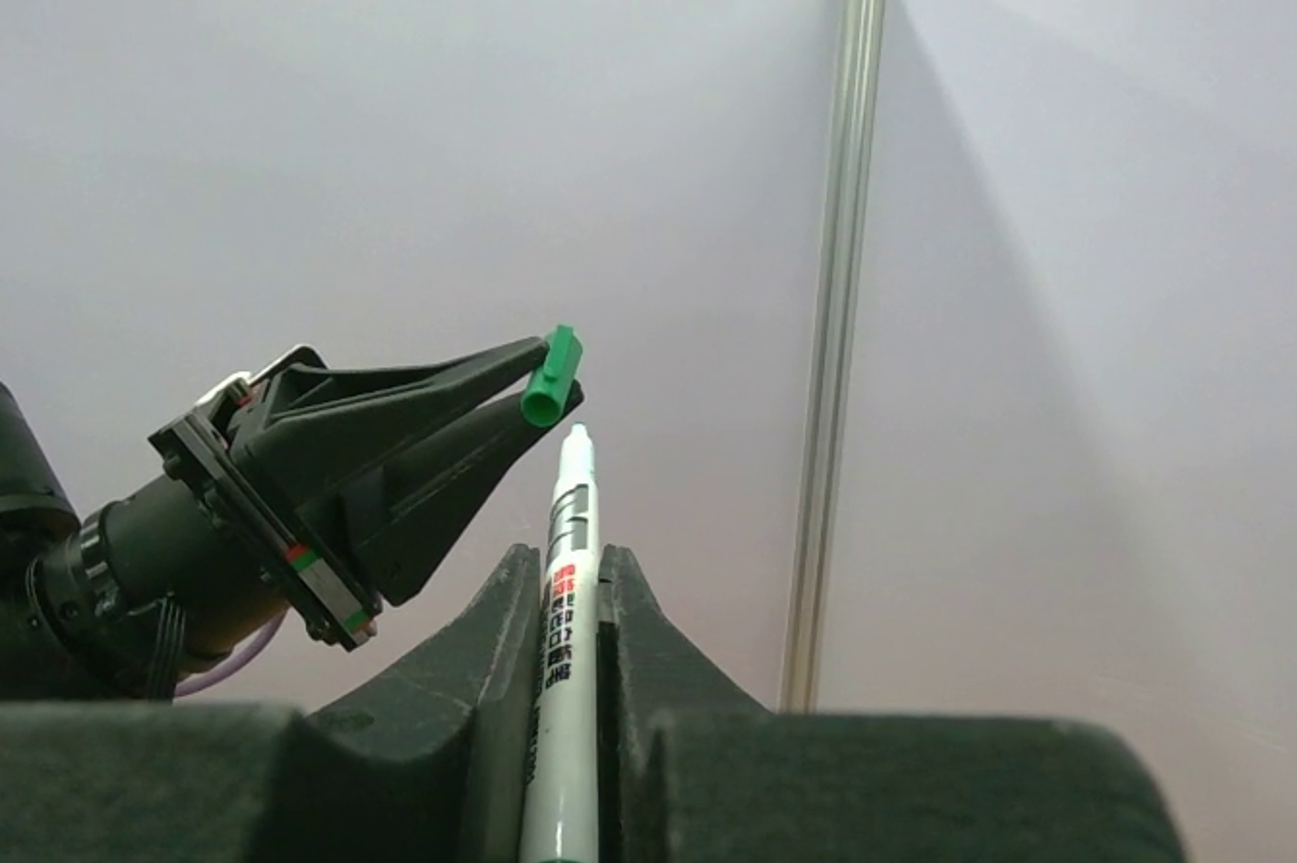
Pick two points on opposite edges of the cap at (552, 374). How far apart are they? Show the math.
Actual size ≈ 2.9 cm
Edges: (537, 427), (566, 326)
Apparent size = √((566 - 537)² + (427 - 326)²) = 105 px
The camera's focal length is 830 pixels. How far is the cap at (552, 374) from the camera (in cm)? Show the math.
Depth = focal length · actual size / apparent size = 830 · 2.9 / 105 = 22.9 cm
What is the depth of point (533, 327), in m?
0.752
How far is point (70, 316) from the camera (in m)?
0.652
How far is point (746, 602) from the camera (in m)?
0.923
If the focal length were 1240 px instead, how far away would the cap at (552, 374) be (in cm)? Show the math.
Depth = focal length · actual size / apparent size = 1240 · 2.9 / 105 = 34.2 cm
